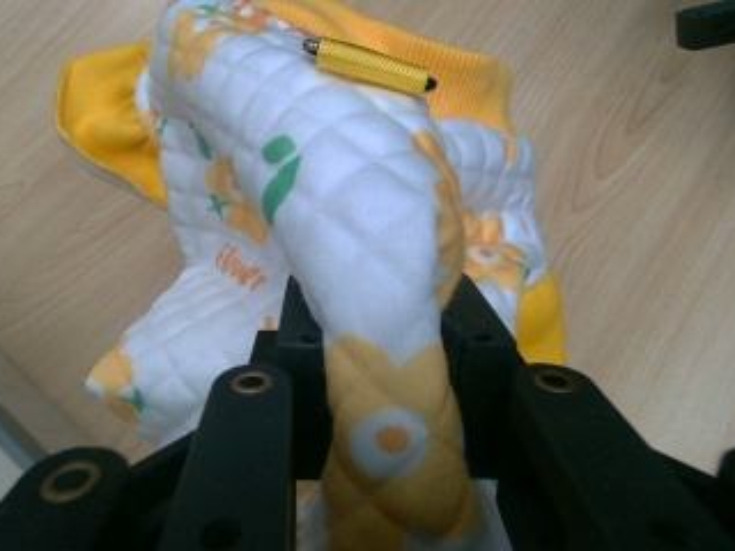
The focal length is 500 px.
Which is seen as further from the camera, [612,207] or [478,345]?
[612,207]

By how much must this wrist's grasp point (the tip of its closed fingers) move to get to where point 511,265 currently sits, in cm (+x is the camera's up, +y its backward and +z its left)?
(1.0, -2.7, -3.9)

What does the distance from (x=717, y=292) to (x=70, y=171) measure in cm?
38.5

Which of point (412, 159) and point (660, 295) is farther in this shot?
point (660, 295)

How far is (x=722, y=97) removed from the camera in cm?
33.6

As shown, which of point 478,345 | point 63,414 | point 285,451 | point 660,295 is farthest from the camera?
point 660,295

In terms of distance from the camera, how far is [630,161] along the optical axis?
0.32 metres

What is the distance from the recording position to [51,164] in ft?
0.94

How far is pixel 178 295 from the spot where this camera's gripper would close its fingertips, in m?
0.05

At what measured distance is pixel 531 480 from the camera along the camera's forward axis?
2.81 inches

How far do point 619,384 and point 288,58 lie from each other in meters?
0.26

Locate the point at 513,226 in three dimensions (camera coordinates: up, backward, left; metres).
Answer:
(0.015, -0.153, -0.043)

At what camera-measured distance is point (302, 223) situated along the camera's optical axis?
0.08 m

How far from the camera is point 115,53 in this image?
0.544ft

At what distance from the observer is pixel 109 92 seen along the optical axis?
0.533 ft

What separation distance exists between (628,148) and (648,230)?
55 millimetres

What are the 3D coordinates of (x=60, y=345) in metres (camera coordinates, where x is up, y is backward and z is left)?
(-0.038, -0.258, 0.168)

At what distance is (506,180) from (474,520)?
0.10 metres

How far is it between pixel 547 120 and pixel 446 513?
300 mm

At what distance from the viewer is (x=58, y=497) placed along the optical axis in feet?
0.17

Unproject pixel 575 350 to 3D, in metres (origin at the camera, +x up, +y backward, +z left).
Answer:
(-0.041, -0.281, -0.112)

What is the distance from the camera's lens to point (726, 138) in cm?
32.7

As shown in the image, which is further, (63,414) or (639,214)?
(639,214)

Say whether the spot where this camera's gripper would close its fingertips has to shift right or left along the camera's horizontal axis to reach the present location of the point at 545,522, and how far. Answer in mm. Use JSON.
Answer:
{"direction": "right", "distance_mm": 24}

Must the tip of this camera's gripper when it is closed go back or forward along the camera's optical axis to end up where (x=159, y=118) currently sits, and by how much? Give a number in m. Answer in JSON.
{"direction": "forward", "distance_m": 0.032}

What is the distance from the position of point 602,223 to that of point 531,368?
257 millimetres

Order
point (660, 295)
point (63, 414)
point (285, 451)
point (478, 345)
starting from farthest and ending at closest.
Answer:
point (660, 295), point (63, 414), point (478, 345), point (285, 451)
